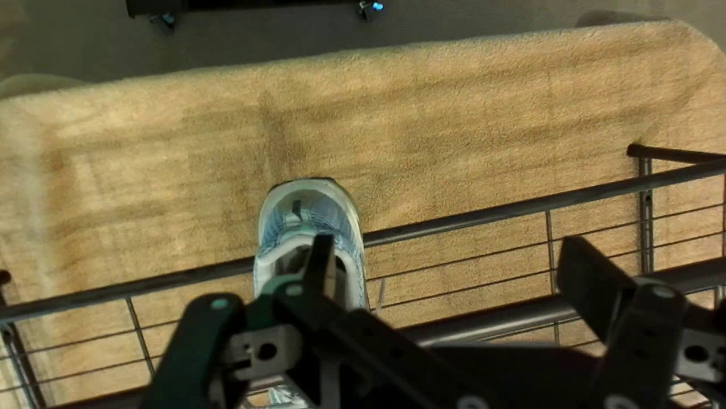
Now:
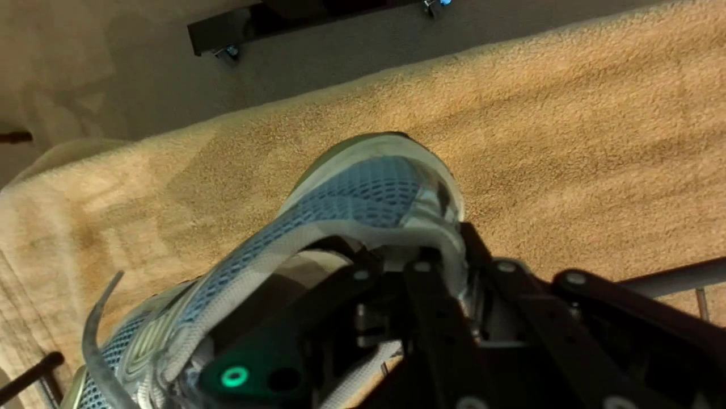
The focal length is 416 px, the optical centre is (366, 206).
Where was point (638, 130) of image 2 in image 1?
[521, 118]
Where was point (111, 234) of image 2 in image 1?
[81, 160]
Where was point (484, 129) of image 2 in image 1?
[417, 104]
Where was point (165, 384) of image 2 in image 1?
moved
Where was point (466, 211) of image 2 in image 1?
[400, 164]
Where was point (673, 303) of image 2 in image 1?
[535, 246]
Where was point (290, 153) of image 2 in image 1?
[262, 105]
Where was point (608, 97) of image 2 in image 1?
[503, 92]
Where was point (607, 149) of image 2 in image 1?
[500, 129]
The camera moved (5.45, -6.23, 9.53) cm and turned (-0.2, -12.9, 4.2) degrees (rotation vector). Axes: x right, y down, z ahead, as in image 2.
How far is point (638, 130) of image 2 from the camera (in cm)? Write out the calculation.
Same point in image 1: (521, 118)
Lens distortion: small
Corrected for the turn = (521, 118) rotated by (0.2, 12.9, -4.2) degrees = (631, 90)
Shift in y = 90 - 130 = -40 px
Pixels from centre = 90 - 206 = -116 px
Depth = (focal length * move down - pixels from centre * move ahead) / shift = (416 * (-6.23) - (-116) * 9.53) / (-40) = (-2591.68 - (-1105.48)) / (-40) = -1486.2 / (-40) = 37.2 cm
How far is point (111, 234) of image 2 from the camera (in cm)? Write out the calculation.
Same point in image 1: (81, 160)
Lens distortion: small
Corrected for the turn = (81, 160) rotated by (0.2, 12.9, -4.2) degrees = (200, 179)
Shift in x = 200 - 111 = 89 px
Pixels from centre = 200 - 366 = -166 px
Depth = (focal length * move right - pixels from centre * move ahead) / shift = (416 * 5.45 - (-166) * 9.53) / 89 = (2267.2 - (-1581.98)) / 89 = 3849.18 / 89 = 43.2 cm
